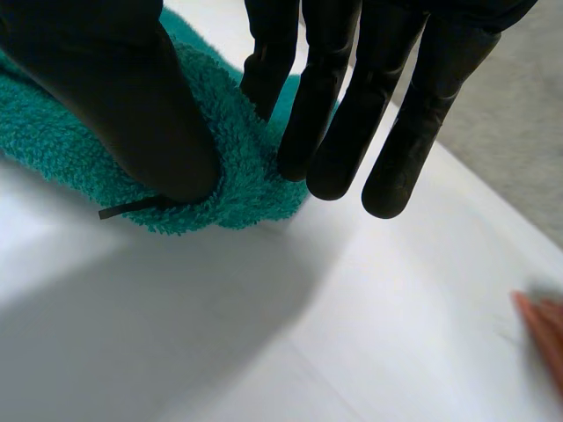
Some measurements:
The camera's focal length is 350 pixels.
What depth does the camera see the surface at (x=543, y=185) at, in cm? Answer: 53.8 centimeters or so.
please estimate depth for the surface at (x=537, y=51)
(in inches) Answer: Depth: 19.4 inches.
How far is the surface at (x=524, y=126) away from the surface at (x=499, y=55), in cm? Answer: That's roughly 11.4 centimeters.
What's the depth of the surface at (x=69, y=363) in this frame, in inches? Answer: Approximately 4.2 inches.
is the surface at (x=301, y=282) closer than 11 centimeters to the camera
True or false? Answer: False.
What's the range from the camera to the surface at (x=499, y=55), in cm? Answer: Somewhere near 51.7 centimeters.
